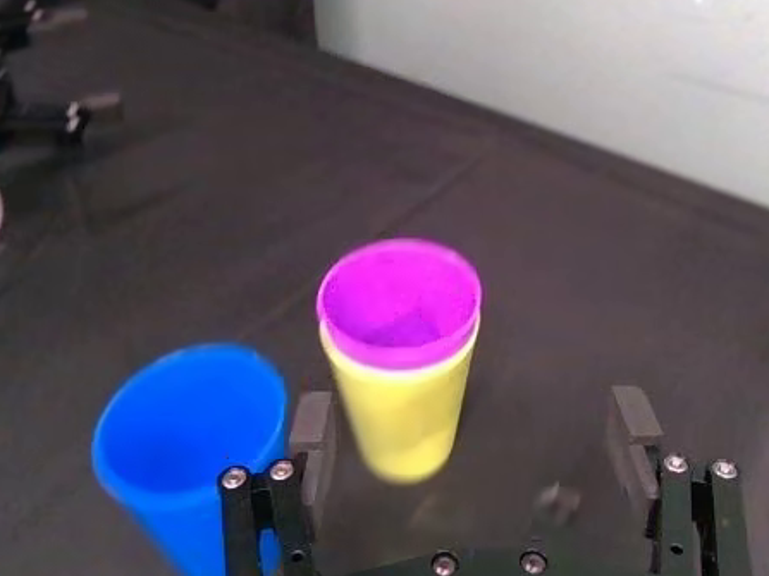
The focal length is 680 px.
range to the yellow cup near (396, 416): 26.3 centimetres.
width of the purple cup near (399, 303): 6.3 centimetres.
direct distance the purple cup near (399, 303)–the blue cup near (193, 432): 10.0 centimetres.
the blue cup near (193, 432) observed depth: 27.4 centimetres.
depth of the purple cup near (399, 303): 30.1 centimetres.
